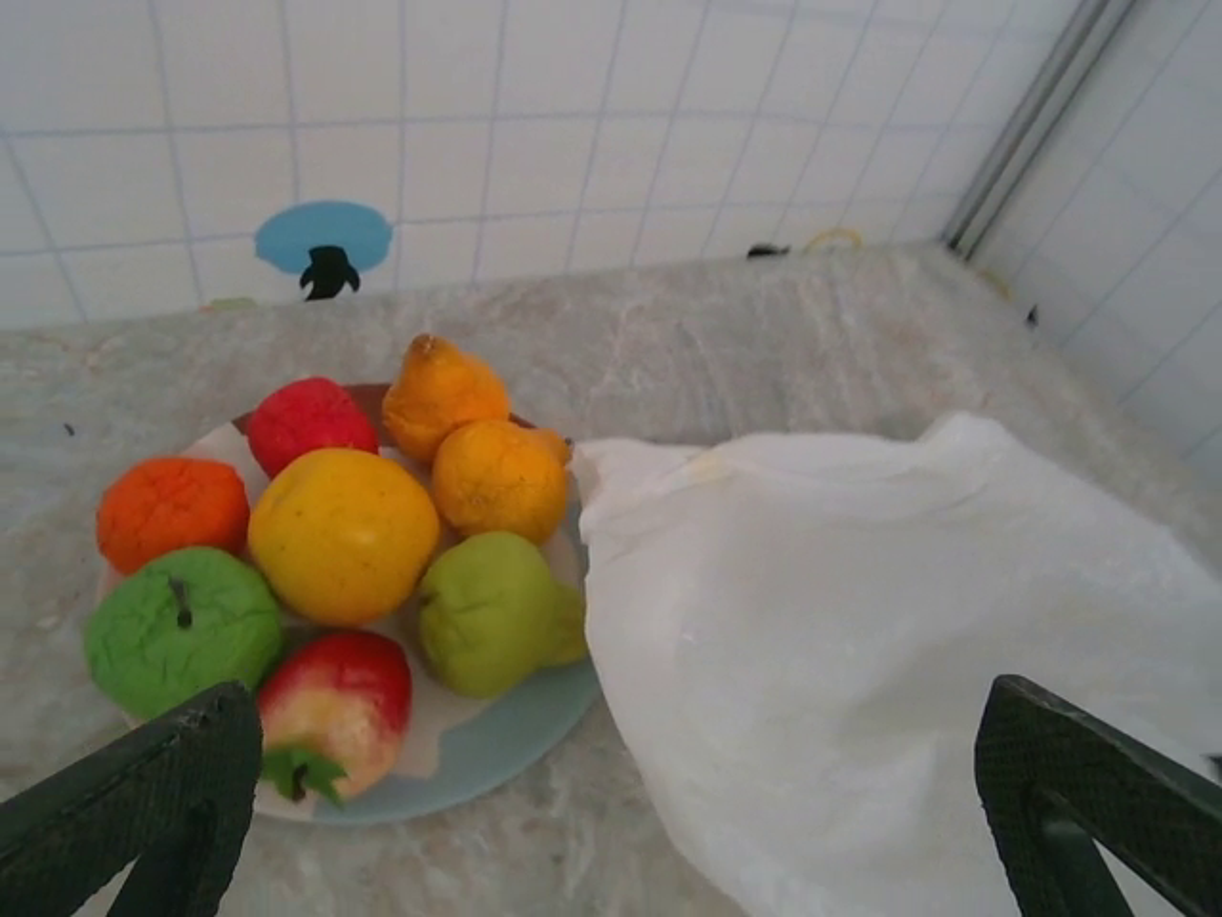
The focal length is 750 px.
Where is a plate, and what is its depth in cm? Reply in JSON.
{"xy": [501, 736], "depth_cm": 33.7}
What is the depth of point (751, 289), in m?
0.624
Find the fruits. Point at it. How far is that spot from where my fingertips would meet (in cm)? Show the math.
Where the fingertips would meet: pixel (619, 719), depth ≈ 9.6 cm
Fruits: pixel (348, 539), depth ≈ 30.7 cm
Forward = object depth − fingertip depth = 30.7 − 9.6 = 21.1 cm
Right of the fingertips ≈ -10.8 cm
Down from the fingertips ≈ -0.1 cm
Straight-line distance = √(forward² + right² + down²) = √(21.1² + (-10.8)² + (-0.1)²) = 23.7 cm
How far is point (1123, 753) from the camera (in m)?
0.070
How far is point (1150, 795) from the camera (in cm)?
6.6
